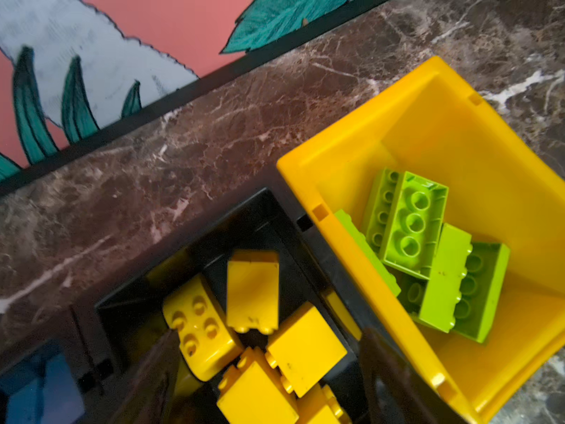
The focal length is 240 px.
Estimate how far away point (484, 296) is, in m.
0.15
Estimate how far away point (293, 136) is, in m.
0.22
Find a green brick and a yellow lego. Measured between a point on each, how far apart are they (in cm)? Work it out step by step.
Green brick: at (489, 257), depth ≈ 16.2 cm
Yellow lego: at (211, 346), depth ≈ 15.8 cm
Difference across the image ≈ 19.6 cm
Depth difference = 16.2 - 15.8 = 0.4 cm
Straight-line distance = sqrt(difference across the image^2 + depth difference^2) = sqrt(19.6^2 + 0.4^2) = 19.6 cm
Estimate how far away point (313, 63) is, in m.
0.24
